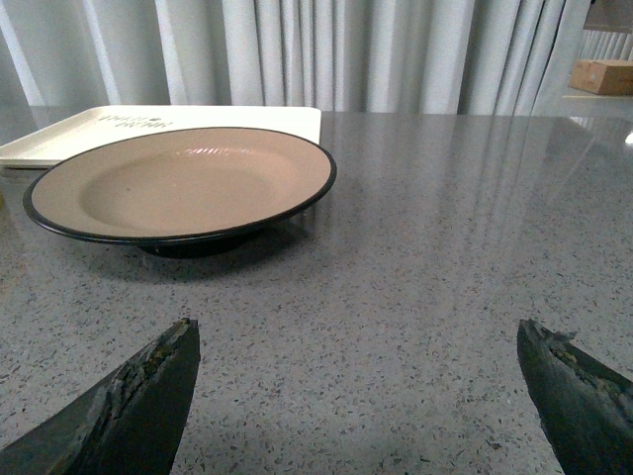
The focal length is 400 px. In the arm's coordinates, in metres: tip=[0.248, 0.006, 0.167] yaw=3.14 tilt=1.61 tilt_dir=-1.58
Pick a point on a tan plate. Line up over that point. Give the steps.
Tan plate: pixel (188, 184)
Where the gripper would land: below the image
Error right in the image ≈ -0.123 m
Error up in the image ≈ 0.257 m
Image right, in the arm's axes = (cos(yaw), sin(yaw)) = (cos(3.14), sin(3.14)) = (-1.000, 0.002)
Image up, in the arm's axes = (-sin(yaw), cos(yaw)) = (-0.002, -1.000)
Move = error right × image right + error up × image up = -0.123 × (-1.000, 0.002) + 0.257 × (-0.002, -1.000) = (0.122, -0.257) m
Target = tip + move = (0.248, 0.006) + (0.122, -0.257) = (0.370, -0.251) m
Distance to move = √(0.122² + (-0.257)²) = 0.284 m
Lined up before moving (within 0.02 m)? 0.284 ≥ 0.02, so no
